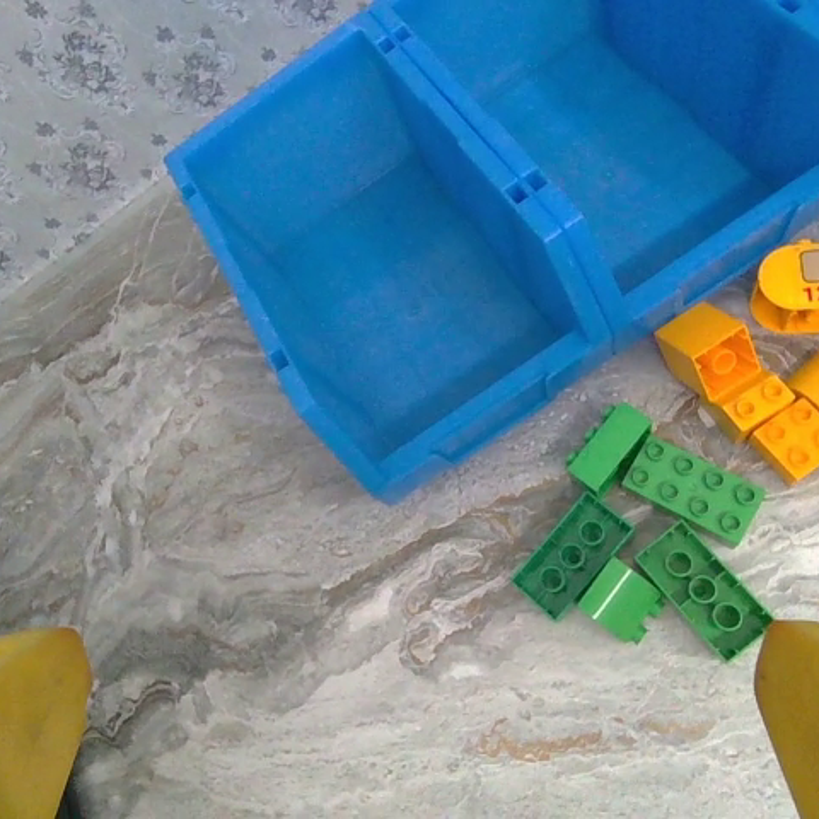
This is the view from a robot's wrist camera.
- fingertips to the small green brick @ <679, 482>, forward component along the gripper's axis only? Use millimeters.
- The small green brick @ <679, 482>: 230 millimeters.
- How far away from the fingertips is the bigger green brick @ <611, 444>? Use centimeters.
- Approximately 27.9 centimeters.
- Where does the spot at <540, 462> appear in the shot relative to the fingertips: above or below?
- The spot at <540, 462> appears above the fingertips in the shot.
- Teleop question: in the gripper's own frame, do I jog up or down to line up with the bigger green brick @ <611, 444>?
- Move down.
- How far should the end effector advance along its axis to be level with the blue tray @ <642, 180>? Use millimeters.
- Approx. 380 millimeters.
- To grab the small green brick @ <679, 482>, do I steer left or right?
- right
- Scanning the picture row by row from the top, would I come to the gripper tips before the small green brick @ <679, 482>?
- No.
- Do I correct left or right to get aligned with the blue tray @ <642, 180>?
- From what I can see, right.
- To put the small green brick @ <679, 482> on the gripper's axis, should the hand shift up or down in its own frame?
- It's down in the gripper's frame.
